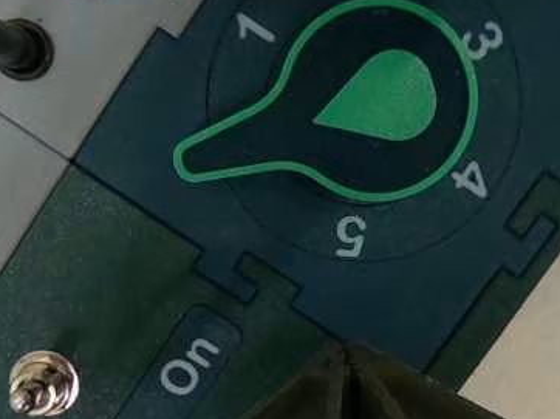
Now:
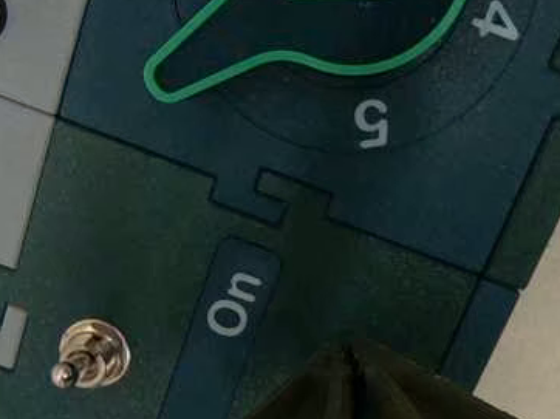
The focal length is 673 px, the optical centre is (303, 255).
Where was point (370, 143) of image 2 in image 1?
[344, 252]
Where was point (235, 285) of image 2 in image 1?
[195, 349]
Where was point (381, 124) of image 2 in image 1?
[357, 239]
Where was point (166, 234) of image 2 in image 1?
[143, 289]
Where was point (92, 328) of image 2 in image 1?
[49, 360]
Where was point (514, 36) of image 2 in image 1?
[482, 194]
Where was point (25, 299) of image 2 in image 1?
out of view
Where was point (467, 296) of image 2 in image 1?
hidden
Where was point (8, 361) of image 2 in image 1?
out of view
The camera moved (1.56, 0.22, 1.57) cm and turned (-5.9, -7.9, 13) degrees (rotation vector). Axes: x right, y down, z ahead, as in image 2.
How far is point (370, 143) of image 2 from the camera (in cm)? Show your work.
In image 1: (344, 252)
Lens distortion: small
With the camera's turn undone = (344, 252) rotated by (5.9, 7.9, -13) degrees = (429, 162)
Shift in x = 429 - 370 = 59 px
Pixels from centre = 429 - 303 = 126 px
Depth = (focal length · move right - pixels from centre · move ahead) / shift = (673 · 1.56 - 126 · 1.57) / 59 = (1049.88 - 197.82) / 59 = 852.06 / 59 = 14.4 cm
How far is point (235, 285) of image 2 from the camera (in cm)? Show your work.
In image 1: (195, 349)
Lens distortion: small
With the camera's turn undone = (195, 349) rotated by (5.9, 7.9, -13) degrees = (304, 290)
Shift in x = 304 - 235 = 69 px
Pixels from centre = 304 - 303 = 1 px
Depth = (focal length · move right - pixels from centre · move ahead) / shift = (673 · 1.56 - 1 · 1.57) / 69 = (1049.88 - 1.57) / 69 = 1048.31 / 69 = 15.2 cm
